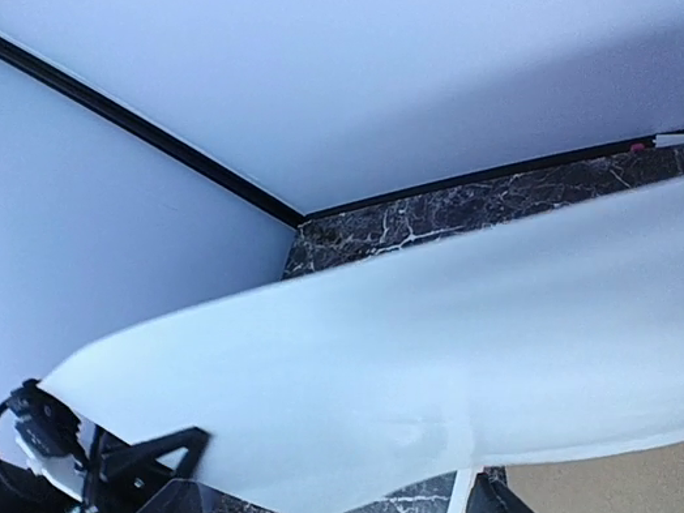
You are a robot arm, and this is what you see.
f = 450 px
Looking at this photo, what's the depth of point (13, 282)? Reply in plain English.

Maybe 0.652 m.

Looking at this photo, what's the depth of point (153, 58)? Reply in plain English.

Maybe 0.647 m.

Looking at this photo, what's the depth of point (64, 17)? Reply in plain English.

Maybe 0.573 m.

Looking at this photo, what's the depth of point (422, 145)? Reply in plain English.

Maybe 0.690 m.

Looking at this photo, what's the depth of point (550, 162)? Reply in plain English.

Maybe 0.591 m.

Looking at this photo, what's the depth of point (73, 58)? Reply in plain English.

Maybe 0.673 m.

